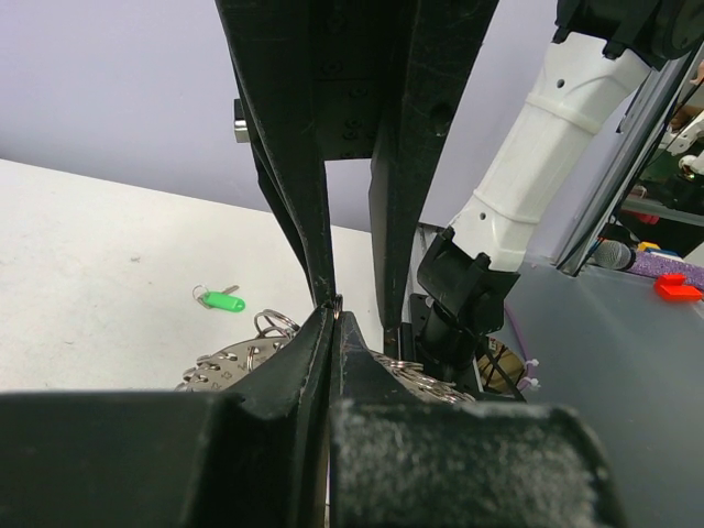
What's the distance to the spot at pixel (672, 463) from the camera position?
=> 44.3 cm
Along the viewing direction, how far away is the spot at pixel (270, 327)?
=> 45.8 cm
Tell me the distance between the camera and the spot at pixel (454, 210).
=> 72.7 cm
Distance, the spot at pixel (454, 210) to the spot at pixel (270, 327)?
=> 40.7 cm
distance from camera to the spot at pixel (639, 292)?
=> 72.3 cm
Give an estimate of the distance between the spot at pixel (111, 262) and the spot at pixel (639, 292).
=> 80.6 cm
